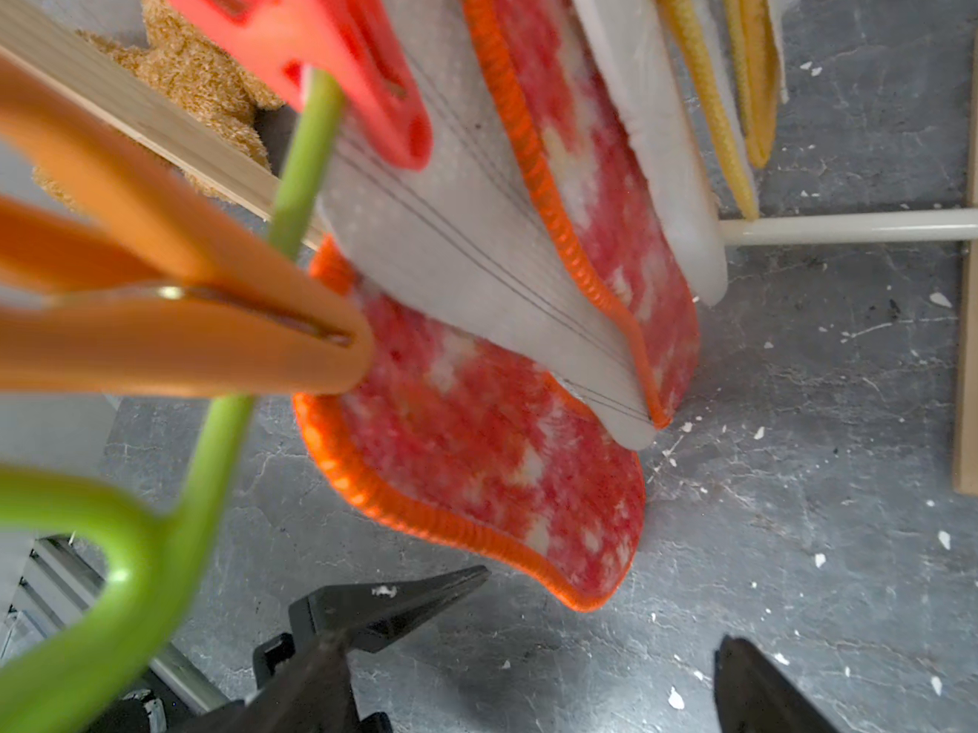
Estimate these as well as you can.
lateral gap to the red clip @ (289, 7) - Left 4 cm
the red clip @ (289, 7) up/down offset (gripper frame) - Up 10 cm
